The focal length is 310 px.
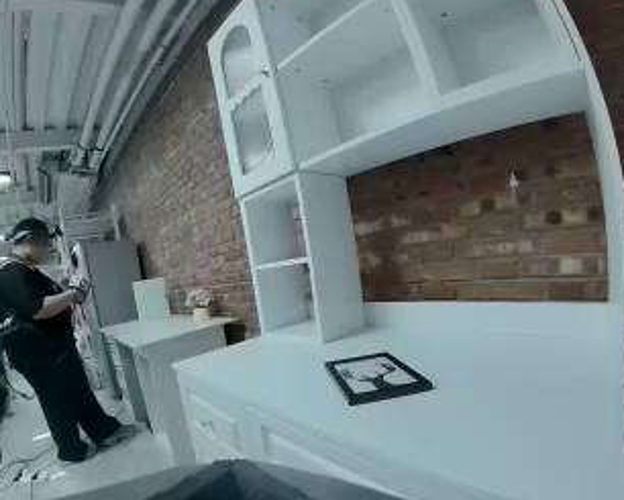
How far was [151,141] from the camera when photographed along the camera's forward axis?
7.493 feet

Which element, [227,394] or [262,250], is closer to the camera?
[227,394]

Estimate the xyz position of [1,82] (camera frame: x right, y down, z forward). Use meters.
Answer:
(-2.370, -1.551, 1.640)

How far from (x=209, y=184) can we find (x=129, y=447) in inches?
68.91

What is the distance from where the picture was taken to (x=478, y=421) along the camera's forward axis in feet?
1.269

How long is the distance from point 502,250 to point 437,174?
0.286m

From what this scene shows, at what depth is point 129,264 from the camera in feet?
8.534

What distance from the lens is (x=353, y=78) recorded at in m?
1.015

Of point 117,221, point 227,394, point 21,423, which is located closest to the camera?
point 227,394

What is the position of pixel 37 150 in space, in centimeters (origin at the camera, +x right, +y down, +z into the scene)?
(-277.0, -121.9, 245.2)

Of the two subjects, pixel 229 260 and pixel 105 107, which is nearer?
pixel 229 260

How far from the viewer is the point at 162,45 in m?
1.683

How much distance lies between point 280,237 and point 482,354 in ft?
2.545

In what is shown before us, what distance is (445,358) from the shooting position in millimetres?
650

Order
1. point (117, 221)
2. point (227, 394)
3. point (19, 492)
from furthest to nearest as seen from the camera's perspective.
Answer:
point (117, 221)
point (19, 492)
point (227, 394)

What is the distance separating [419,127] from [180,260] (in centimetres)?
192.6

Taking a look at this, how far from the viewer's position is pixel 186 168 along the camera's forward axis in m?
1.954

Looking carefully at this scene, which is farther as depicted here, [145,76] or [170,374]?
[145,76]

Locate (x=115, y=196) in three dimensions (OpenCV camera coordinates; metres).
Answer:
(-2.251, -0.712, 3.172)

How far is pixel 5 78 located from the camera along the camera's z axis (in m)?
1.631

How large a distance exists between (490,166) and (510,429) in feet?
2.337

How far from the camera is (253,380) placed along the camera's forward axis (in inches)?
25.06

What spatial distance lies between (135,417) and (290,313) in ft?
5.330
